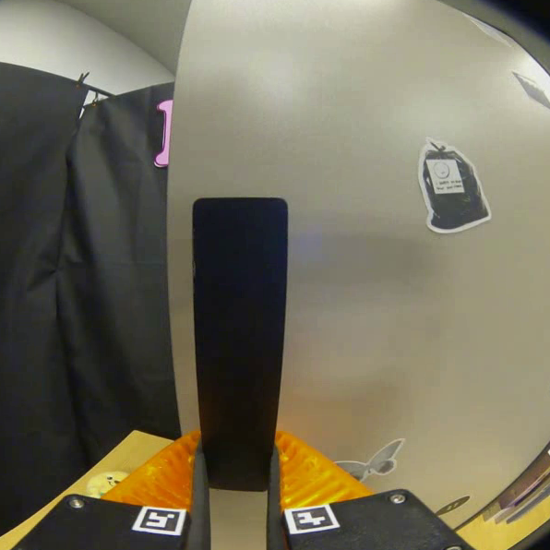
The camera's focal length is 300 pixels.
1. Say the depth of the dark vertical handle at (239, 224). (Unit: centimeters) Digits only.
9.4
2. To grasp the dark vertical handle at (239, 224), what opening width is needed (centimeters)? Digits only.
3.0
